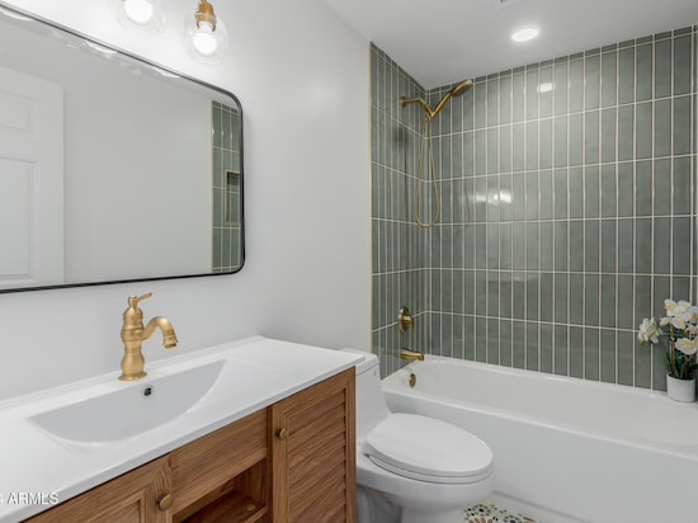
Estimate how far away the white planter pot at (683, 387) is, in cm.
205.5
